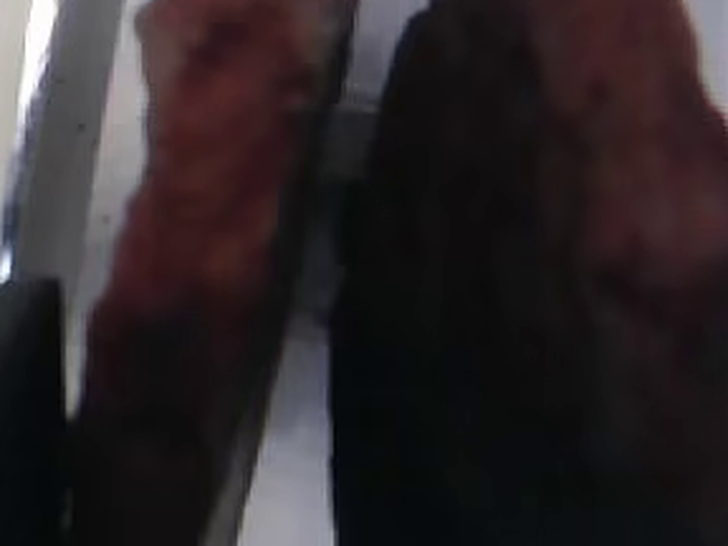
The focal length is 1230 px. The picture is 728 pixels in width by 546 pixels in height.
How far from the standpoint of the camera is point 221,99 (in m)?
0.093

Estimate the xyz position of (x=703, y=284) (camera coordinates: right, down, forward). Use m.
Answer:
(0.024, 0.001, 0.095)

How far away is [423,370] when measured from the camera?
10.1 cm

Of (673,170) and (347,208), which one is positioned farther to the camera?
(347,208)

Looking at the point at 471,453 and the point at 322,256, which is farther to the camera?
the point at 322,256

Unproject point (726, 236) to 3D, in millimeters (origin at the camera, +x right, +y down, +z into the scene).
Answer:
(26, -3, 95)

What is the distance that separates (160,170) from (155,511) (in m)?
0.027

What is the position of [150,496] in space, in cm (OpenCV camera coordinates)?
(-1.7, 1.7, 9.7)

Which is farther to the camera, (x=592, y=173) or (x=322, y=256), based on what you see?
(x=322, y=256)

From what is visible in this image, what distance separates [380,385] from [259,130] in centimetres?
2.3

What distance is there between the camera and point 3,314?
10.7 centimetres

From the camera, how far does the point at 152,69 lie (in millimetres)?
96

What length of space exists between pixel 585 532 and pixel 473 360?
0.033 metres

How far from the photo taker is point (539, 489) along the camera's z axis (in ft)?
0.278

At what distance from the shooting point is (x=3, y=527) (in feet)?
0.300

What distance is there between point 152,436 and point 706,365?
41mm

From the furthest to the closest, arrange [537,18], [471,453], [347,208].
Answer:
1. [347,208]
2. [537,18]
3. [471,453]

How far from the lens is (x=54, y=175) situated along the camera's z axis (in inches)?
7.09

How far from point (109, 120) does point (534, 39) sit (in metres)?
0.087

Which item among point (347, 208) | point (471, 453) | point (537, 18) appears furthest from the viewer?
point (347, 208)

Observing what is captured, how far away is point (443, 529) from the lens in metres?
0.084

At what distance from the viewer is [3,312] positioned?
4.22 inches
